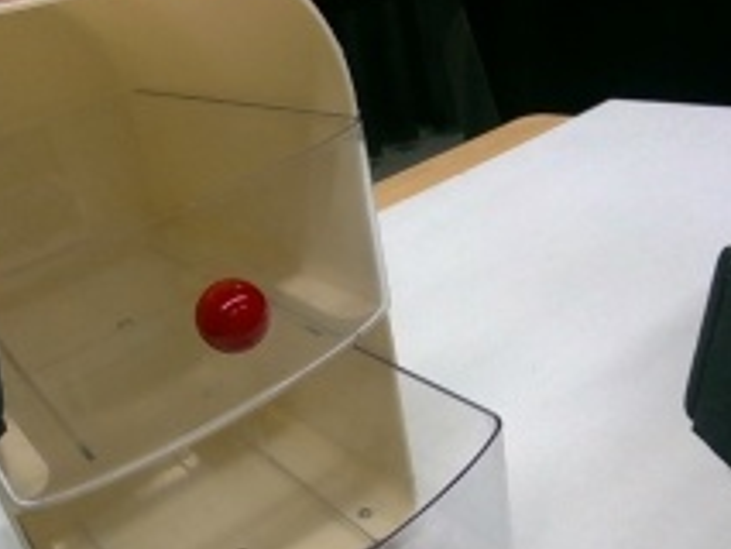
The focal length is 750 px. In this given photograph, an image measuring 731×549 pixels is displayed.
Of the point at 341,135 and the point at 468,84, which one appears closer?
the point at 341,135

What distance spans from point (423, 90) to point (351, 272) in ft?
8.54

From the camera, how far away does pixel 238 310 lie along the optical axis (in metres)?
0.17

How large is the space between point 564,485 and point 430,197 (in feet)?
1.09

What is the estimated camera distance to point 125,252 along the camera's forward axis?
162mm

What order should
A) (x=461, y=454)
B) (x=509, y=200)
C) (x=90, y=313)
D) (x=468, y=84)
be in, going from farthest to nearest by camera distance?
(x=468, y=84), (x=509, y=200), (x=461, y=454), (x=90, y=313)

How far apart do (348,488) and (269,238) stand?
13.4 centimetres

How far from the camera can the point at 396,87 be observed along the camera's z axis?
2705mm

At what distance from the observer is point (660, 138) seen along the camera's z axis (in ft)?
2.05

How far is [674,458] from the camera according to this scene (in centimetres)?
30.3

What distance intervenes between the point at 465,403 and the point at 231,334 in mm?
84

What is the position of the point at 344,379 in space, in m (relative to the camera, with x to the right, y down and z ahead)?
(-0.008, 0.038, 0.267)

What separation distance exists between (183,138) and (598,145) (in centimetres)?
43.1

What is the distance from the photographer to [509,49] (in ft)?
5.59

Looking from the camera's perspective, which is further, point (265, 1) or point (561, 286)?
point (561, 286)

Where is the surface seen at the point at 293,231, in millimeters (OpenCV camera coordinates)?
(-19, -11, 197)

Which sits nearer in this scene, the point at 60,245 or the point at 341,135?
the point at 341,135

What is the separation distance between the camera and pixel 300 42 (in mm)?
206

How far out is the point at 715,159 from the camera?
56.6 cm

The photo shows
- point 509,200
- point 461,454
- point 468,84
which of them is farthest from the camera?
point 468,84

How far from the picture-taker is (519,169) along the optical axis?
2.029 feet

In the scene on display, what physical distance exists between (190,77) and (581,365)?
22.6cm

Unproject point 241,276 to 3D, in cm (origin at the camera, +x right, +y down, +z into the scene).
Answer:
(-3.2, 0.0, 18.7)
